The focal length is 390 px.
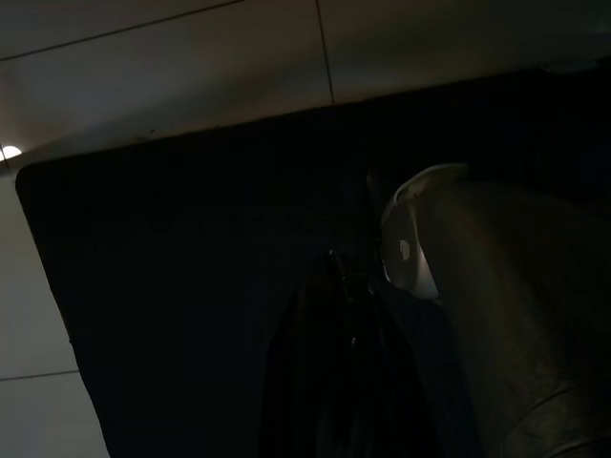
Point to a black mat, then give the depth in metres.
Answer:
(190, 315), 0.654 metres

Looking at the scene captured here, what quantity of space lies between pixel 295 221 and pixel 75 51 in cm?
41.8

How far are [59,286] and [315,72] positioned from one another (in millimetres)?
555

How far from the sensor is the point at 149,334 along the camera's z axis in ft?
2.200

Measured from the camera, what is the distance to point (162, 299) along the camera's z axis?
2.143 feet

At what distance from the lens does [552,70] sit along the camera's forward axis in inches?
21.44

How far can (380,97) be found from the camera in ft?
1.853

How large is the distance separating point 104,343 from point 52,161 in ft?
1.052

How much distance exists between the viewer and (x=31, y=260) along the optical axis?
2.154ft

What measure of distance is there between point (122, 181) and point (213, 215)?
0.156 metres

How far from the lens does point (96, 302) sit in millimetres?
665

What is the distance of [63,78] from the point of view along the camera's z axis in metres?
0.601

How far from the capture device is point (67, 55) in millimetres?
587

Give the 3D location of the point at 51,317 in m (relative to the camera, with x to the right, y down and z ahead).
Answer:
(-0.454, 0.156, 0.678)

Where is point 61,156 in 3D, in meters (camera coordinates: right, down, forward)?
(-0.395, -0.115, 0.615)

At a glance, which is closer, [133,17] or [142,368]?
[133,17]
